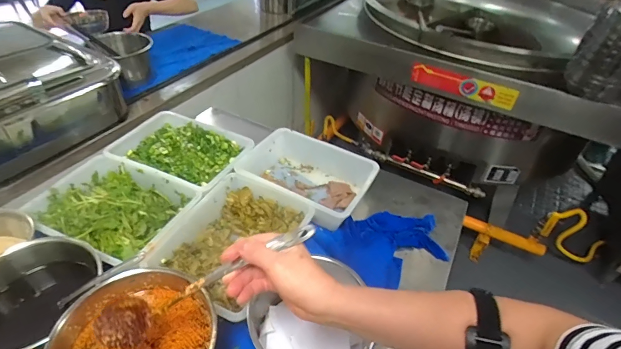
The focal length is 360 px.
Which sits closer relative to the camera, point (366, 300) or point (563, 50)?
point (366, 300)

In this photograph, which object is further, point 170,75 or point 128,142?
point 170,75

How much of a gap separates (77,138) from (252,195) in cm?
50.8

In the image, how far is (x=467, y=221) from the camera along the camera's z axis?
1.726 m

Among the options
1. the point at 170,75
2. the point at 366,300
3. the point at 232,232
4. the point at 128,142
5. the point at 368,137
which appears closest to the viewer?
the point at 366,300

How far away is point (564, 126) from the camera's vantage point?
4.109 feet

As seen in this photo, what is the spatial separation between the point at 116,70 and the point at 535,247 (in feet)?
5.922

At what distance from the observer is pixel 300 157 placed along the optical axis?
0.920 metres

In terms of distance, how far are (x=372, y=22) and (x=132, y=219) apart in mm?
1301

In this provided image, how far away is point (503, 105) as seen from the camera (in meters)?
1.245

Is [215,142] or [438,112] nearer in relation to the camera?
[215,142]

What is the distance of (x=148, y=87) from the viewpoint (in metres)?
1.134

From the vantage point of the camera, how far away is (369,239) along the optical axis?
73.2cm

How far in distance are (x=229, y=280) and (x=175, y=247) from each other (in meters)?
0.315

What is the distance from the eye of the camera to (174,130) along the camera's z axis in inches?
34.56

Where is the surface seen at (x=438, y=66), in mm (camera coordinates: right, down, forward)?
(465, -391, 1319)

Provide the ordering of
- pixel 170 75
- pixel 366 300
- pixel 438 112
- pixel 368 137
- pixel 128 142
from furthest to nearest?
pixel 368 137, pixel 438 112, pixel 170 75, pixel 128 142, pixel 366 300

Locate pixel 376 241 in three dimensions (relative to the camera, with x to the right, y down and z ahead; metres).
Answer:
(0.133, 0.135, 0.733)

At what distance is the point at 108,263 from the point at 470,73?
4.282 feet

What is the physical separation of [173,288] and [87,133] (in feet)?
2.013

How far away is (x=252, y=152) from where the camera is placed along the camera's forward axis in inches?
33.34

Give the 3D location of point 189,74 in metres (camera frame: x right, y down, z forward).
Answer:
(-0.417, -0.347, 1.259)

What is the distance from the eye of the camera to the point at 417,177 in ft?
5.750
